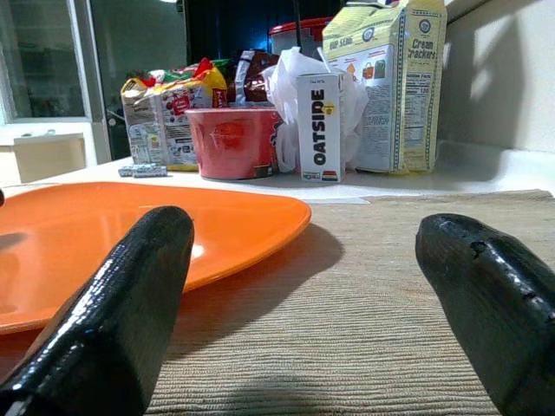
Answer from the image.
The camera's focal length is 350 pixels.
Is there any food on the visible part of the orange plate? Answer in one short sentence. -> No, the visible part of the plate is empty.
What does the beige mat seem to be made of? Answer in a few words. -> Ribbed woven fabric
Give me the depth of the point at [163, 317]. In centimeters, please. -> 8
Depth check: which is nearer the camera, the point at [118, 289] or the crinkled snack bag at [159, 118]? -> point at [118, 289]
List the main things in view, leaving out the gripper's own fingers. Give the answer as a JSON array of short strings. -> ["orange plate", "ribbed beige mat", "white Oatside carton", "yellow and white cream cracker bag", "red tub", "colourful snack packaging", "brown shiny packet", "white plastic bag", "small silvery cylinder"]
